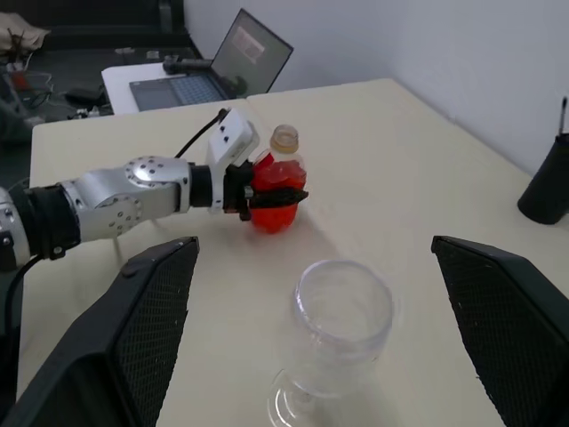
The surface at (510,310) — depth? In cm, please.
It's about 6.9 cm away.

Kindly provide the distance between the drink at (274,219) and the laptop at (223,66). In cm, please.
They're about 78.7 cm apart.

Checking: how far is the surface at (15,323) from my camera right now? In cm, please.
It's 34.7 cm away.

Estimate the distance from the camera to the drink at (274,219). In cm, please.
Its depth is about 44.2 cm.

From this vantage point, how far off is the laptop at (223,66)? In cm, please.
The camera is 106.2 cm from the laptop at (223,66).

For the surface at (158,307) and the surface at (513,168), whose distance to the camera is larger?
I'd go with the surface at (513,168).

